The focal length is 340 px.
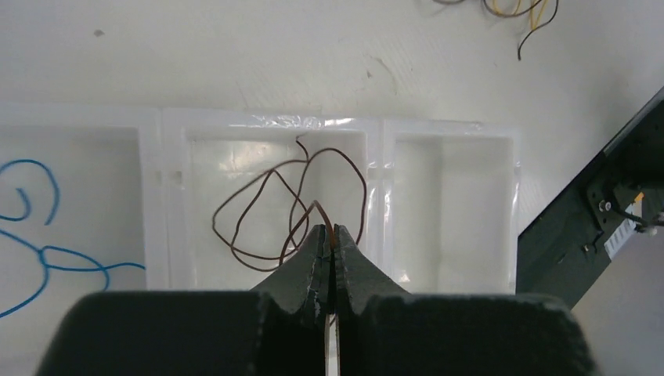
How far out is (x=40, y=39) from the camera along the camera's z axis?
212 millimetres

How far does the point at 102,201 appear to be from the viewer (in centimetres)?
22.3

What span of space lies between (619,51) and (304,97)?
39.9cm

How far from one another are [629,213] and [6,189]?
62.2 centimetres

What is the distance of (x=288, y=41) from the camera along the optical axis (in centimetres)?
26.6

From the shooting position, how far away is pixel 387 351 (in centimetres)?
2.9

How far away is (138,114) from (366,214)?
5.36 inches

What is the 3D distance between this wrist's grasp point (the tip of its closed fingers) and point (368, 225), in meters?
0.068

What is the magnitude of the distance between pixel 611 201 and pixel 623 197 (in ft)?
0.061

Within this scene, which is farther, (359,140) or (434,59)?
(434,59)

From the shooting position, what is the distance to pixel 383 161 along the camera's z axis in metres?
0.213

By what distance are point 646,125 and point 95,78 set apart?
59.7 centimetres

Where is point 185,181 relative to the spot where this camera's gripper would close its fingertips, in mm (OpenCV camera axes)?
(-78, -24, 28)

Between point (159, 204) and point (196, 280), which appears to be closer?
point (159, 204)

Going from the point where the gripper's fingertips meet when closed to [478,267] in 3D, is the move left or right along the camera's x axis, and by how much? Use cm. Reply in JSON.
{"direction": "right", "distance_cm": 12.3}

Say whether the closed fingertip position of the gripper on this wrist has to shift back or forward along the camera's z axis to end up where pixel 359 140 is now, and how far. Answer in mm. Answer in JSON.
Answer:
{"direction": "forward", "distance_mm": 59}

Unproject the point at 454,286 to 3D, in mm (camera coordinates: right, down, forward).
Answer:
(111, 89, 318)

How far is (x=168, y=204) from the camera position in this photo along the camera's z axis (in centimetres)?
17.2

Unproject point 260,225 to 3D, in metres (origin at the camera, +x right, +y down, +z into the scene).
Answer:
(-0.060, 0.026, 0.266)

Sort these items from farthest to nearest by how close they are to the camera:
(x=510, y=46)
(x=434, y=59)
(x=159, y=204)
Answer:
(x=510, y=46) → (x=434, y=59) → (x=159, y=204)

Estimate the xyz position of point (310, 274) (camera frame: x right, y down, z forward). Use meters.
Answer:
(-0.007, 0.021, 0.087)

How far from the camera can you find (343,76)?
0.285 metres

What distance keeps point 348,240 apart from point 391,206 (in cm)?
10.7

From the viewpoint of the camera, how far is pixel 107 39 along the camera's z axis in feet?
0.735

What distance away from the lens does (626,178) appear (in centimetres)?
41.1

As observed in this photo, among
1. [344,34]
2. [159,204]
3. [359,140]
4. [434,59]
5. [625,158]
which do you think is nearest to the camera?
[159,204]

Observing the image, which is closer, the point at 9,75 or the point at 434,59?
the point at 9,75
